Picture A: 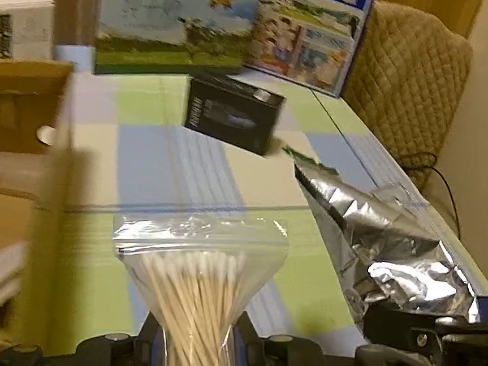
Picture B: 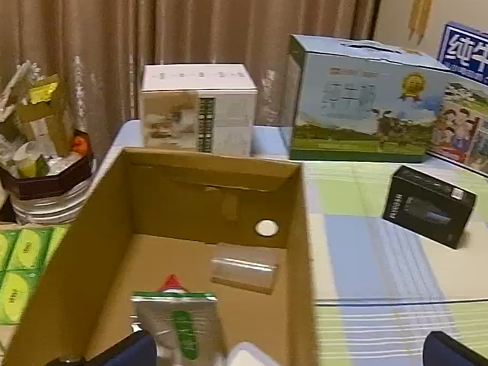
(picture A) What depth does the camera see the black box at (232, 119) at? ~55.4 centimetres.
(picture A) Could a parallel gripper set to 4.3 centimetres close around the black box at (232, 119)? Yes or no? No.
